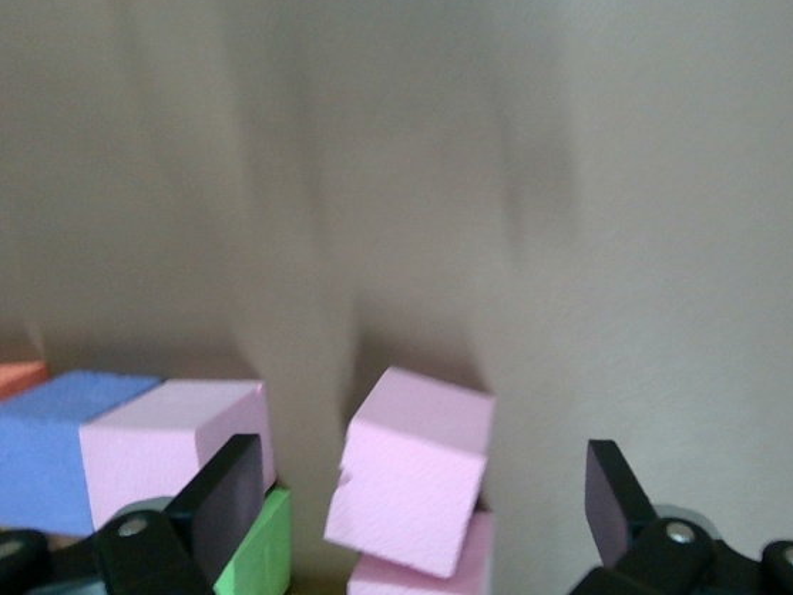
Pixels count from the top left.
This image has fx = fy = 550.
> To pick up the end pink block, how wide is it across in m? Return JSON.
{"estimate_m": 0.059}
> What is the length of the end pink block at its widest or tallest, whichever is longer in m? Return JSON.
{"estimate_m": 0.085}
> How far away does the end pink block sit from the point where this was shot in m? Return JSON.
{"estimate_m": 0.229}
